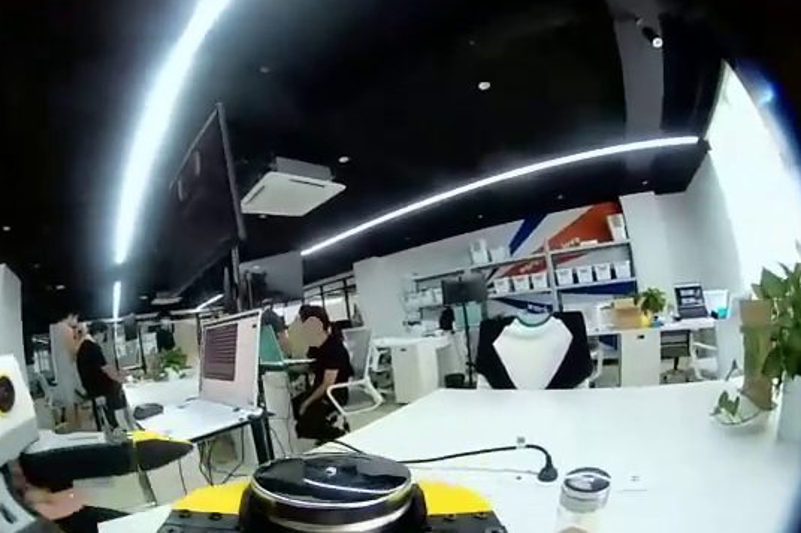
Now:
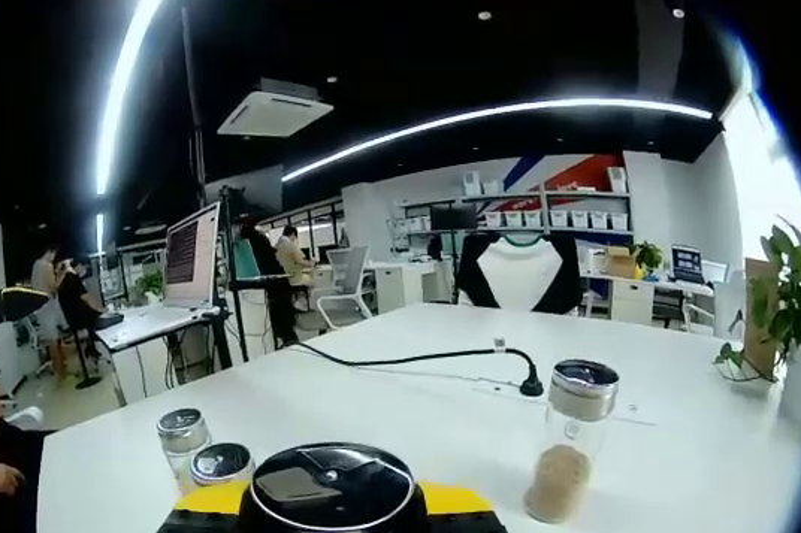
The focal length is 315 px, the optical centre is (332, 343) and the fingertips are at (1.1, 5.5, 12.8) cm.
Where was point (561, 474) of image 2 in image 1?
out of view
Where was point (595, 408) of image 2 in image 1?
[593, 505]
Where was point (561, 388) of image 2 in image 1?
[568, 495]
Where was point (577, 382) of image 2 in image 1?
[580, 492]
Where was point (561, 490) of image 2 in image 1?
out of view
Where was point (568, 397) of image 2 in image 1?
[573, 501]
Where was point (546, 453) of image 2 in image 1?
out of view
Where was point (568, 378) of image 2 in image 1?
[573, 488]
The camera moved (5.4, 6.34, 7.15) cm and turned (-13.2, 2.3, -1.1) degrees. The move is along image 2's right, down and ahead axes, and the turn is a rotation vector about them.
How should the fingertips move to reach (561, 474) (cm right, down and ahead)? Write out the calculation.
Match in image 1: out of view, so can't triangulate
Depth by eye ≈ 16.9 cm
Right of the camera ≈ 16.6 cm
Down from the camera ≈ 9.5 cm
From the fingertips = (right, down, depth) − fingertips = (16.6, 9.5, 16.9) − (1.1, 5.5, 12.8) = (15.5, 4.0, 4.1) cm
Would closing now pinch that exact spot? no
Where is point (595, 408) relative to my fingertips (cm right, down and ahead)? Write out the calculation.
Match in image 1: (593, 505)
Lens distortion: too large to triangulate
Depth by eye ≈ 14.5 cm
Right of the camera ≈ 16.8 cm
Down from the camera ≈ 4.2 cm
From the fingertips = (right, down, depth) − fingertips = (16.8, 4.2, 14.5) − (1.1, 5.5, 12.8) = (15.7, -1.3, 1.7) cm
Would closing now pinch that exact spot? no
